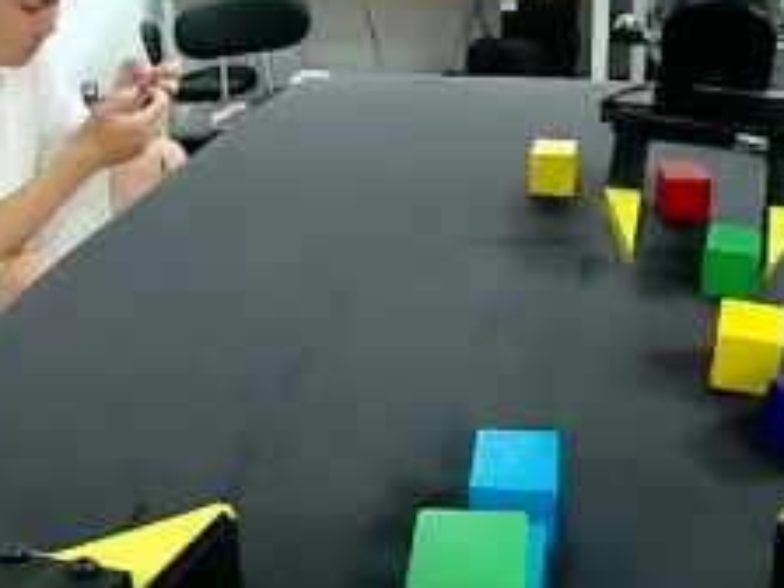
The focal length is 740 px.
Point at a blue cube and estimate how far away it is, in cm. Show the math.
Location: (519, 463)
Edge pixels: (472, 480), (559, 486)
Apparent span = sqrt((559 - 472)**2 + (486 - 480)**2) = 87 px
Physical span ~ 3.0 cm
Depth = focal length * physical span / apparent span = 740 * 3.0 / 87 = 25.5 cm
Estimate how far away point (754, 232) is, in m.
0.39
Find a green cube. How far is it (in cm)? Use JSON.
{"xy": [474, 551], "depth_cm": 18.1}
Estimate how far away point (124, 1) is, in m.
2.41
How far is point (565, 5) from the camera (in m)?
2.51
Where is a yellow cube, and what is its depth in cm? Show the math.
Location: (754, 330)
Edge pixels: (743, 389), (755, 303)
Apparent span = sqrt((755 - 743)**2 + (389 - 303)**2) = 87 px
Physical span ~ 4.0 cm
Depth = focal length * physical span / apparent span = 740 * 4.0 / 87 = 34.0 cm
